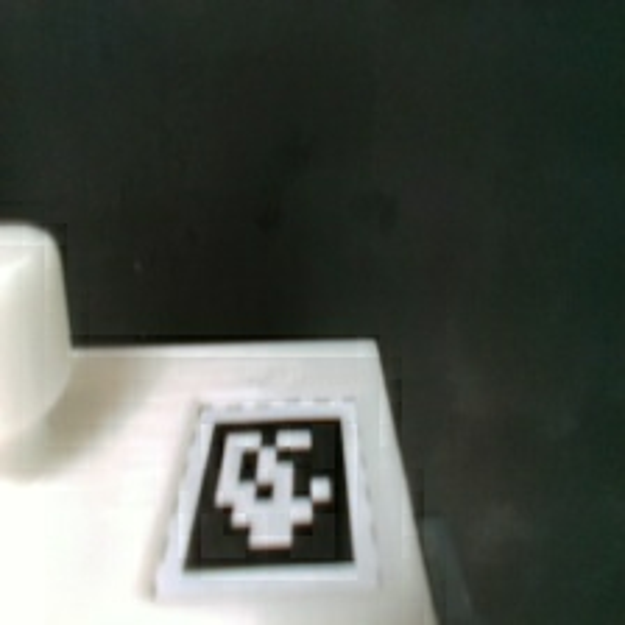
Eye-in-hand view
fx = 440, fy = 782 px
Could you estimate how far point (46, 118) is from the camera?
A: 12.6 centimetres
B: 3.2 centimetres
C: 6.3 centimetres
A
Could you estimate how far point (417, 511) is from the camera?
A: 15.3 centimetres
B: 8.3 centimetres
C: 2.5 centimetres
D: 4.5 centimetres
A
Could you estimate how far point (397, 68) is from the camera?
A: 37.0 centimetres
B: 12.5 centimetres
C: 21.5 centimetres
B
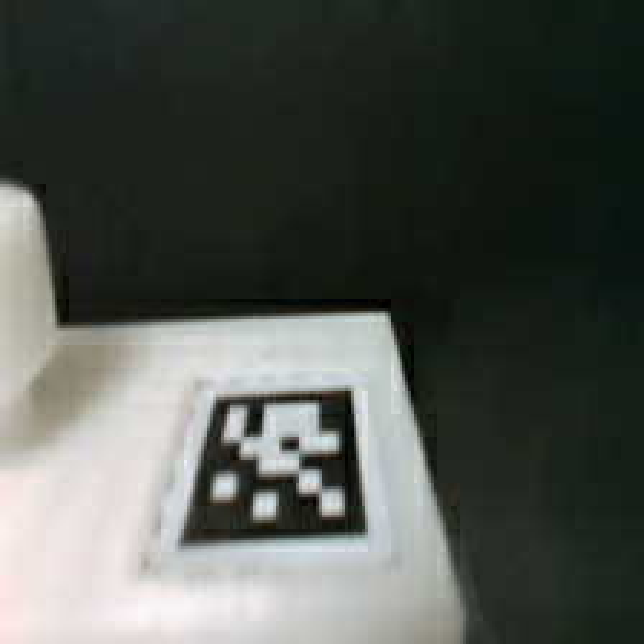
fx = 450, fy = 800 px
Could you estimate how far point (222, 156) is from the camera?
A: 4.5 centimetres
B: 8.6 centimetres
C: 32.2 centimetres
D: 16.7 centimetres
B
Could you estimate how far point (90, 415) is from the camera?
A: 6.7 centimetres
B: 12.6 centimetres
A
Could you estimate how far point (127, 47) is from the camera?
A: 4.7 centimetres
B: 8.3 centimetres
B
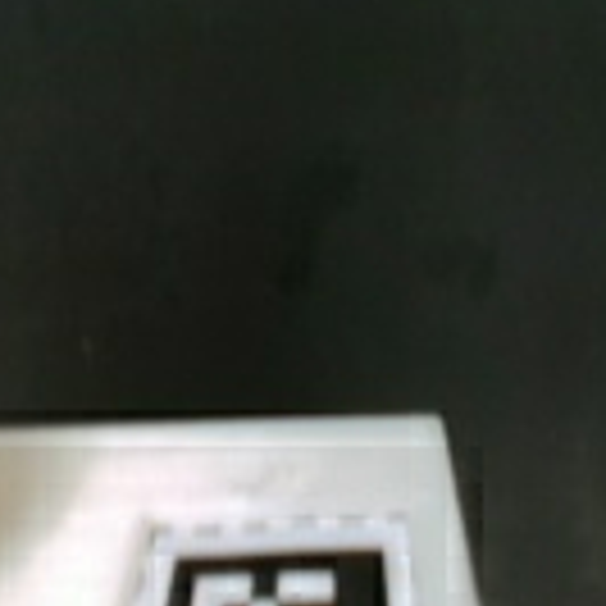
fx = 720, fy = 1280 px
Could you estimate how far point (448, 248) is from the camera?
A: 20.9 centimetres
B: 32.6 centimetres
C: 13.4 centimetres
C
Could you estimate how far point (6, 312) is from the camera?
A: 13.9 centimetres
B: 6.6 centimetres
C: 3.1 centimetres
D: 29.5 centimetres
A
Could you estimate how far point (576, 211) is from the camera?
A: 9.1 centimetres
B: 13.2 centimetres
B
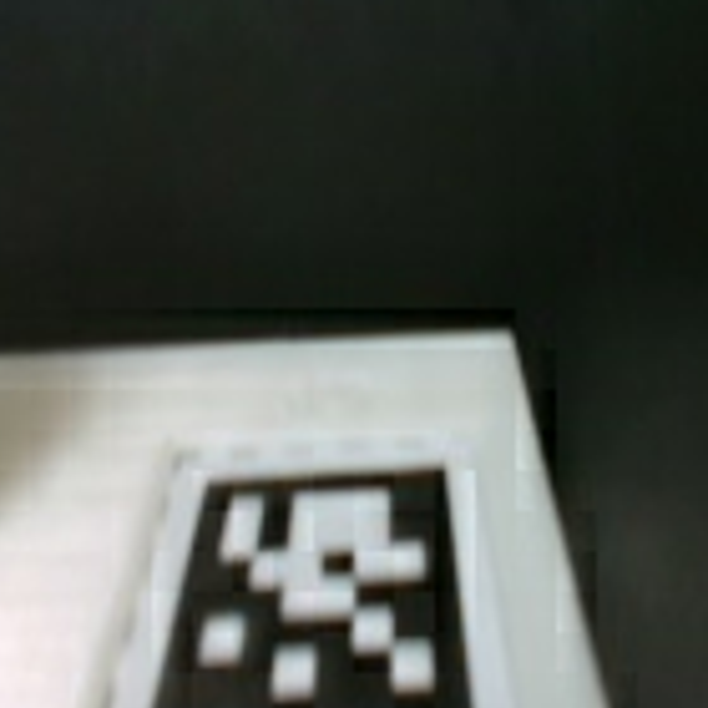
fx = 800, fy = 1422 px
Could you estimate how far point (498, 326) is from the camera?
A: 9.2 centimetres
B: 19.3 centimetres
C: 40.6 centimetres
A
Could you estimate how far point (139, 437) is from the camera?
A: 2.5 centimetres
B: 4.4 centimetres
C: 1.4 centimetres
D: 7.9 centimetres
D
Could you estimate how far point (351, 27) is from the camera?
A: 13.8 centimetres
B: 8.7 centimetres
B
